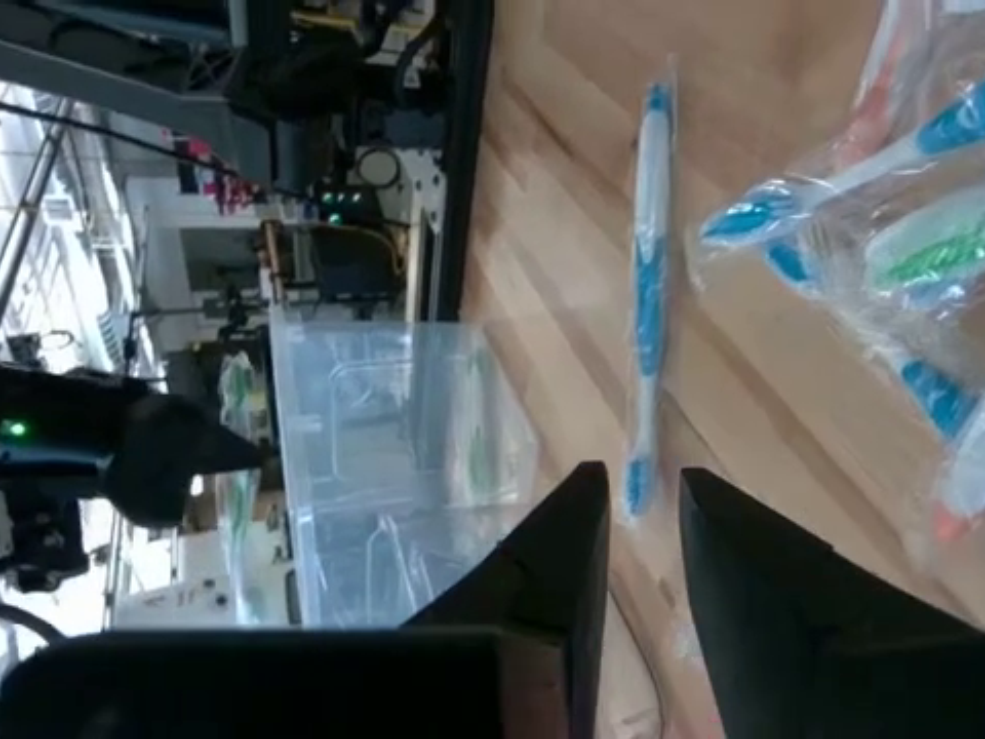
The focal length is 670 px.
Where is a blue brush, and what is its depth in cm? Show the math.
Position in the image: (643, 288)
Endpoints: (642, 512), (657, 83)
Span in pixels = sqrt((657 - 642)**2 + (512 - 83)**2) = 429 px
Physical span ~ 17.8 cm
Depth = focal length * physical span / span in pixels = 670 * 17.8 / 429 = 27.8 cm
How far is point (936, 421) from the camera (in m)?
0.165
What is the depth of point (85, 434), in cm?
33.4
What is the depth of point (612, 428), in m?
0.338
